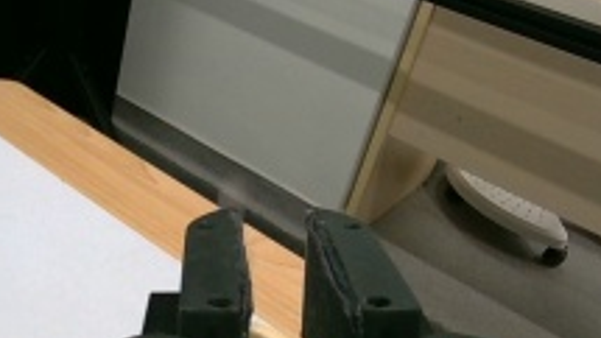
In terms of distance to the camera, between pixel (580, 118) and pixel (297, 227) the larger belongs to pixel (297, 227).
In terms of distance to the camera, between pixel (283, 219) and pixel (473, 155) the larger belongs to pixel (283, 219).
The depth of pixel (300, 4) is 1.43m.
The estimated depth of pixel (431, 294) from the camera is 1.53m.
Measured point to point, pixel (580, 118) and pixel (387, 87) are 0.38m apart.
